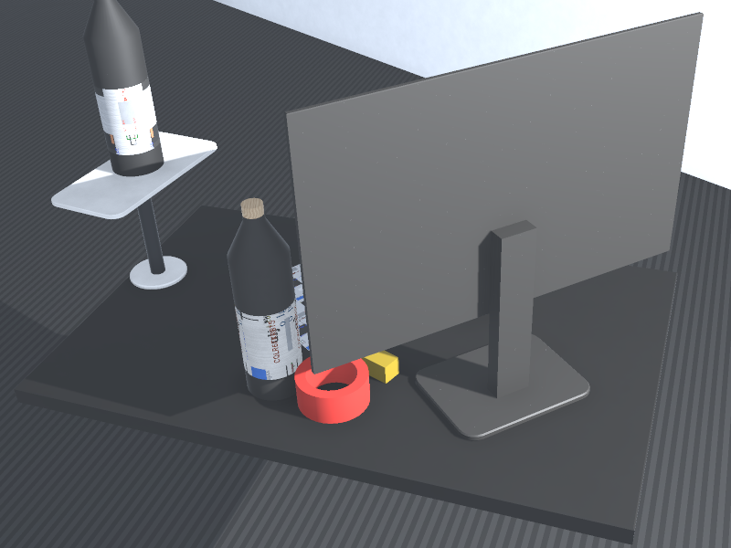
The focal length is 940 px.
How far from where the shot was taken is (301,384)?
1.35 m

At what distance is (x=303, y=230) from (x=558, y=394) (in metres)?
0.49

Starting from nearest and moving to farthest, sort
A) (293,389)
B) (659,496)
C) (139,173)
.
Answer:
(293,389) → (139,173) → (659,496)

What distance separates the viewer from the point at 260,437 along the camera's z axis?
1.34 m

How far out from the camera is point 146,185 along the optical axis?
154.6 centimetres

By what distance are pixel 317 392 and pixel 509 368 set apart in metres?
0.28

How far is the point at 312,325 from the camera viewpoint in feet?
3.86

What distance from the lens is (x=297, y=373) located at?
1376 millimetres

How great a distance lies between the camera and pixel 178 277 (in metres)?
1.69

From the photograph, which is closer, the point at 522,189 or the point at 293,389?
the point at 522,189

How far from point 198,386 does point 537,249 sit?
55.2 centimetres

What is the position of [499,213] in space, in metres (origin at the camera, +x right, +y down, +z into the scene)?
(0.175, -0.079, 1.228)

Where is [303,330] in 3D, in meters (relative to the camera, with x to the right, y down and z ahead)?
(-0.101, 0.092, 1.544)

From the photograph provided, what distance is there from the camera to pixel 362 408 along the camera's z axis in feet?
4.47

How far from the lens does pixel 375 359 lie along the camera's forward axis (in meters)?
1.42

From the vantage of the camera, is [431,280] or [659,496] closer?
[431,280]

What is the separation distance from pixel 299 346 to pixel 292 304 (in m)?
0.08

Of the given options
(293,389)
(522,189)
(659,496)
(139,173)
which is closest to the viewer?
(522,189)

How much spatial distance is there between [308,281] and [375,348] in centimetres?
15.9

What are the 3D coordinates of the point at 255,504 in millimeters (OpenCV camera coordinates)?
(-280, 586, 2389)

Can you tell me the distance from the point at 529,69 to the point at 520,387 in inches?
18.79

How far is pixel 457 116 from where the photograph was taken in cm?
112.3
